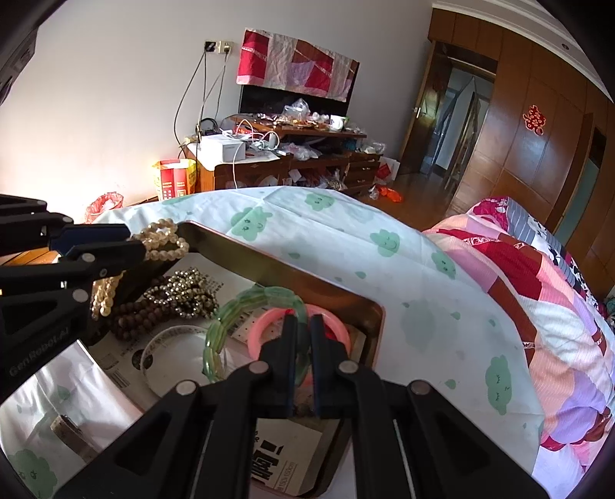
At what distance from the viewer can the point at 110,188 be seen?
984 mm

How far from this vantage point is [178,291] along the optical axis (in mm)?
163

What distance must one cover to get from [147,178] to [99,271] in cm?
139.9

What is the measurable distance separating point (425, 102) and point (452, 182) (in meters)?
1.652

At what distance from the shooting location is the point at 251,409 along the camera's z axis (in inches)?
2.32

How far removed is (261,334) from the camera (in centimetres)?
17.2

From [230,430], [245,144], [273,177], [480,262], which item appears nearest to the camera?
[230,430]

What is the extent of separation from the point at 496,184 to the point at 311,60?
229.5cm

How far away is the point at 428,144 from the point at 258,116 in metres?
3.087

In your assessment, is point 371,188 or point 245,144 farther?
point 371,188

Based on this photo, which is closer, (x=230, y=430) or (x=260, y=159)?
(x=230, y=430)

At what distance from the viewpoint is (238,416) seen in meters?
0.053

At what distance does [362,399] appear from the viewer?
0.061m

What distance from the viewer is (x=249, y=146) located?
1071mm

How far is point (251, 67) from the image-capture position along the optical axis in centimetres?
90.2

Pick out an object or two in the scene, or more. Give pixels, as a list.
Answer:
- red double-happiness sign [533,119]
- wardrobe [546,161]

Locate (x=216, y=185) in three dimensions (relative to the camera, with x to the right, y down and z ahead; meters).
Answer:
(-0.389, -0.354, 1.010)

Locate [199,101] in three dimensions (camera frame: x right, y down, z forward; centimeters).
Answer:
(-57.2, -90.8, 101.3)
